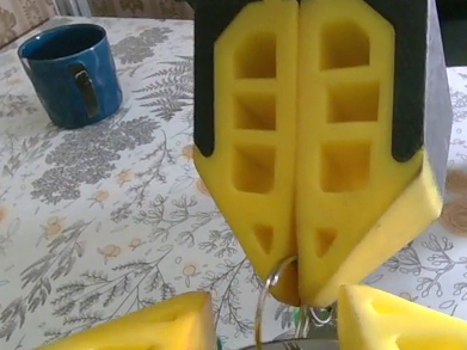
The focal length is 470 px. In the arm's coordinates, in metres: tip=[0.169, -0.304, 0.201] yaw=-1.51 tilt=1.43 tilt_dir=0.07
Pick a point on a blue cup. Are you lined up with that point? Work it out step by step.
Blue cup: at (67, 61)
Going straight down, the gripper lands at: (275, 310)
Error right in the image ~ -0.204 m
Error up in the image ~ 0.356 m
Image right, in the arm's axes = (cos(yaw), sin(yaw)) = (cos(-1.51), sin(-1.51)) = (0.061, -0.998)
Image up, in the arm's axes = (-sin(yaw), cos(yaw)) = (0.998, 0.061)
Move = error right * image right + error up * image up = -0.204 * (0.061, -0.998) + 0.356 * (0.998, 0.061) = (0.343, 0.225) m
Target = tip + move = (0.169, -0.304) + (0.343, 0.225) = (0.512, -0.079) m
Length of the move = sqrt(0.343**2 + 0.225**2) = 0.410 m
Lined up (within 0.02 m)? 0.410 >= 0.02, so no
